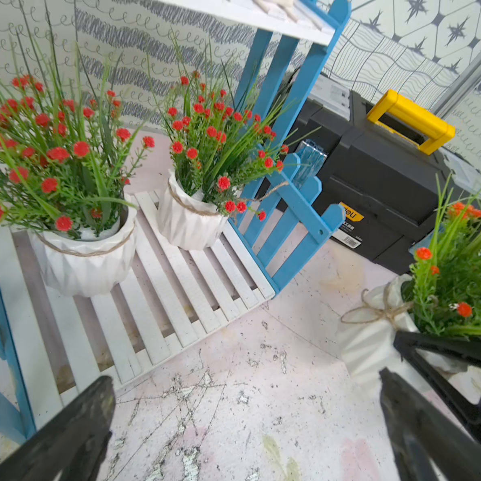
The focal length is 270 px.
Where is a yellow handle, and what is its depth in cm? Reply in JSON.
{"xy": [395, 105], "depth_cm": 40.9}
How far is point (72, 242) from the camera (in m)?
0.23
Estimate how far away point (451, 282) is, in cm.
21.0
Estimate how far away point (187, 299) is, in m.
0.33
